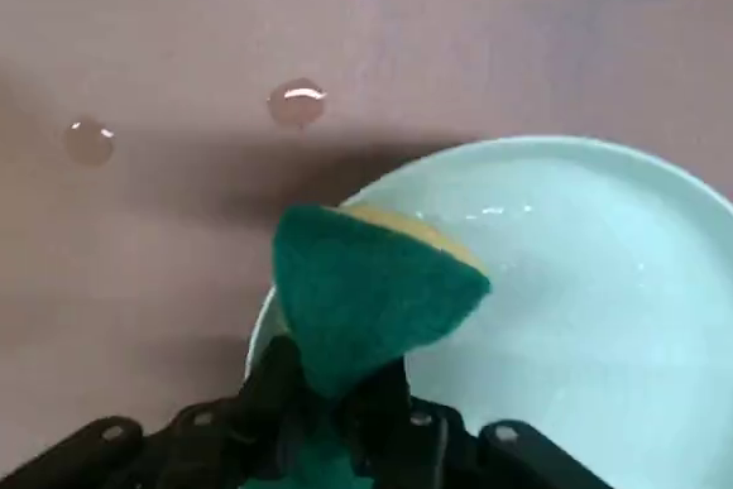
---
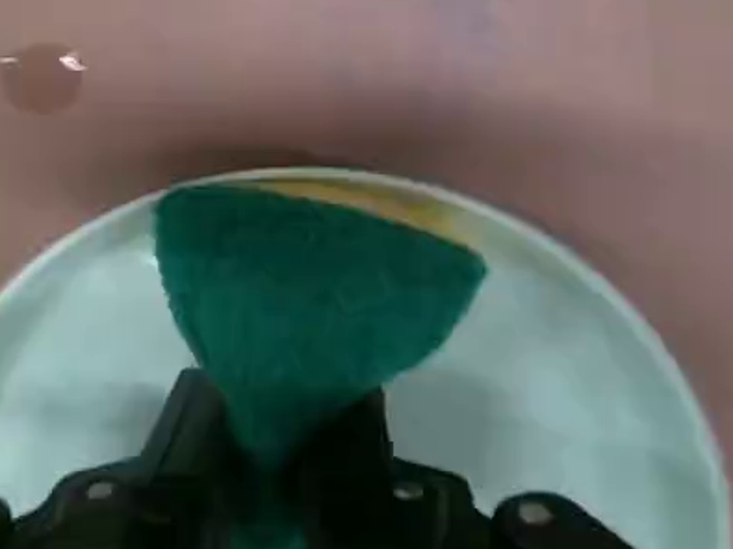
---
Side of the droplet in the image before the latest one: left.
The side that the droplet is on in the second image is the left.
